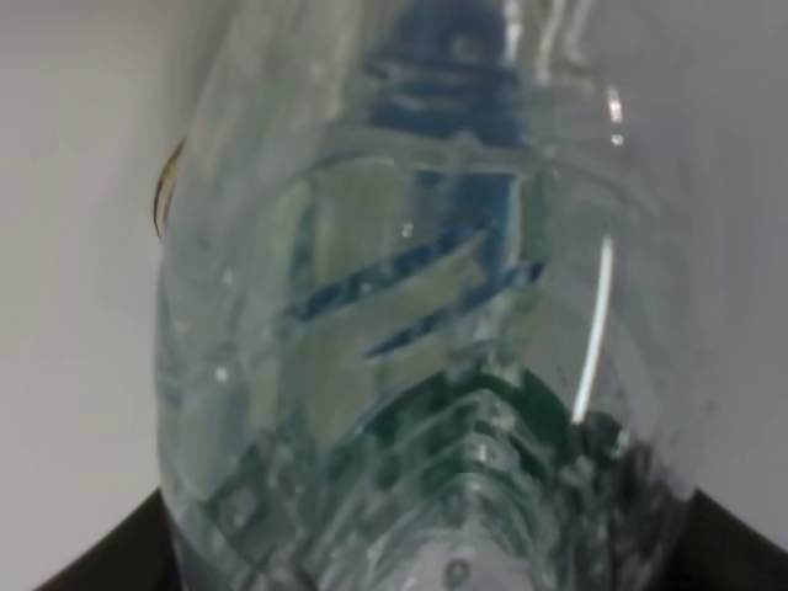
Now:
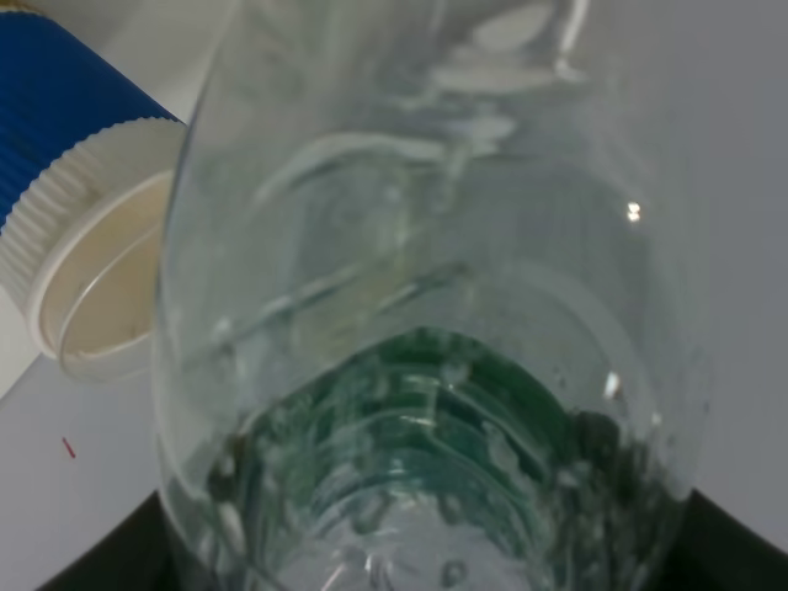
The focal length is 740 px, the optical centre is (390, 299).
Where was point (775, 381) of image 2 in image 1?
out of view
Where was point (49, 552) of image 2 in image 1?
out of view
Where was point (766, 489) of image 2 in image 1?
out of view
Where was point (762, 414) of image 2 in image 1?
out of view
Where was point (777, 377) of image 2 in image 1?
out of view
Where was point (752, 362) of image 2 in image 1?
out of view
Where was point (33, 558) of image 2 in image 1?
out of view
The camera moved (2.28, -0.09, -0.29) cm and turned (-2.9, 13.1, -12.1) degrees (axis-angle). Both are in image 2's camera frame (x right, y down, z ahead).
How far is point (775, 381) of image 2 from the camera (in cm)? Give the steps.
Same point in image 1: out of view, so can't triangulate
Depth by eye ≈ 33.2 cm
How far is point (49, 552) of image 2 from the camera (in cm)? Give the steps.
Same point in image 1: out of view, so can't triangulate
Depth by eye ≈ 40.2 cm
